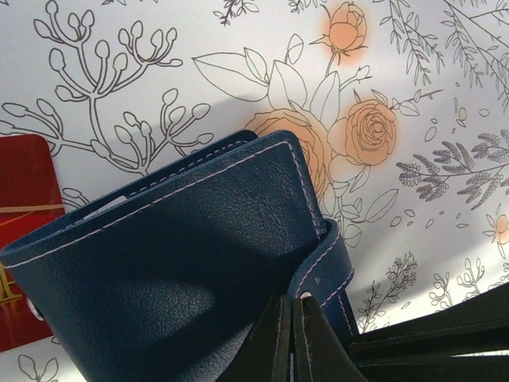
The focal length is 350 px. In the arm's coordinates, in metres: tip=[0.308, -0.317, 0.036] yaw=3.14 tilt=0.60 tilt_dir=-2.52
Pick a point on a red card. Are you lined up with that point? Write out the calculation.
Red card: pixel (5, 199)
Going straight down, the gripper lands at: (253, 282)
Gap right in the image ≈ -0.066 m
Gap up in the image ≈ 0.034 m
Image right, in the arm's axes = (cos(yaw), sin(yaw)) = (cos(3.14), sin(3.14)) = (-1.000, 0.002)
Image up, in the arm's axes = (-sin(yaw), cos(yaw)) = (-0.002, -1.000)
Move = gap right × image right + gap up × image up = -0.066 × (-1.000, 0.002) + 0.034 × (-0.002, -1.000) = (0.066, -0.034) m
Target = tip + move = (0.308, -0.317) + (0.066, -0.034) = (0.374, -0.351) m
Distance to move = √(0.066² + (-0.034)²) = 0.074 m
Lined up (within 0.02 m)? 0.074 ≥ 0.02, so no
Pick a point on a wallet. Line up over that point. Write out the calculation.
Wallet: pixel (149, 274)
Going straight down, the gripper lands at: (253, 282)
Gap right in the image ≈ -0.035 m
Gap up in the image ≈ 0.015 m
Image right, in the arm's axes = (cos(yaw), sin(yaw)) = (cos(3.14), sin(3.14)) = (-1.000, 0.002)
Image up, in the arm's axes = (-sin(yaw), cos(yaw)) = (-0.002, -1.000)
Move = gap right × image right + gap up × image up = -0.035 × (-1.000, 0.002) + 0.015 × (-0.002, -1.000) = (0.035, -0.015) m
Target = tip + move = (0.308, -0.317) + (0.035, -0.015) = (0.343, -0.332) m
Distance to move = √(0.035² + (-0.015)²) = 0.038 m
Lined up to begin with (within 0.02 m)? 0.038 ≥ 0.02, so no
